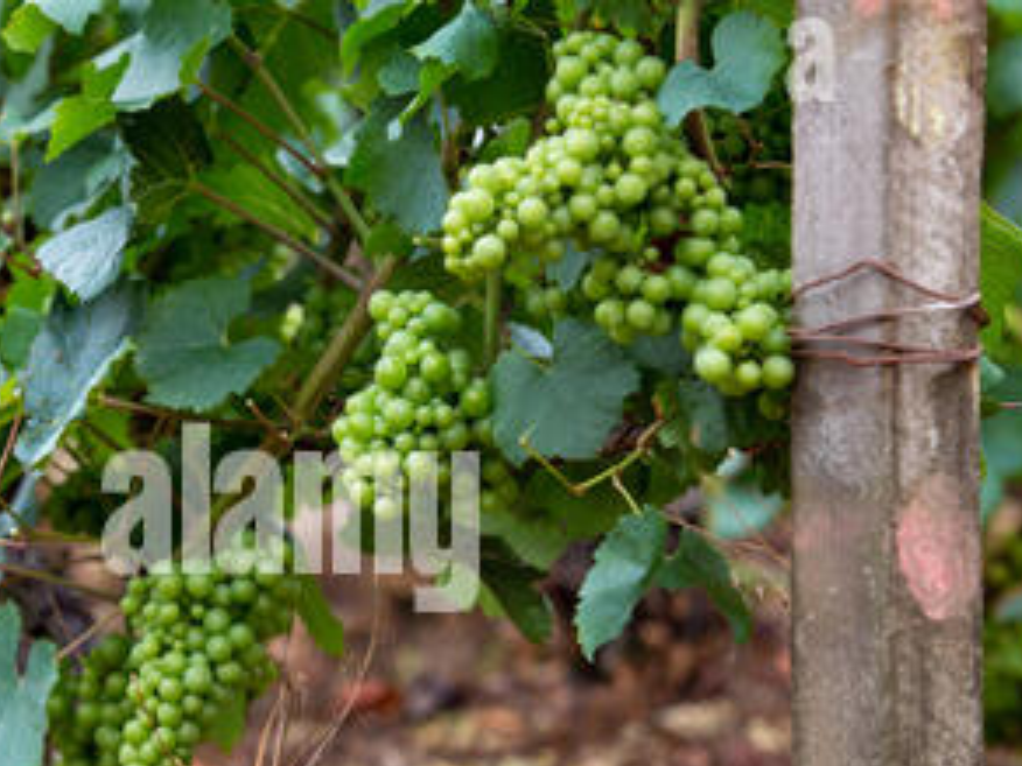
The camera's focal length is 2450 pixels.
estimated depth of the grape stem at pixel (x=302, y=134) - 943 millimeters
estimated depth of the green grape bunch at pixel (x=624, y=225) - 815 millimeters
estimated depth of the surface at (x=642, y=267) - 825 millimeters
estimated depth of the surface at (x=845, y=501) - 801 millimeters
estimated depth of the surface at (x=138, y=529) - 1000 millimeters
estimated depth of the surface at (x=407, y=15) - 878 millimeters
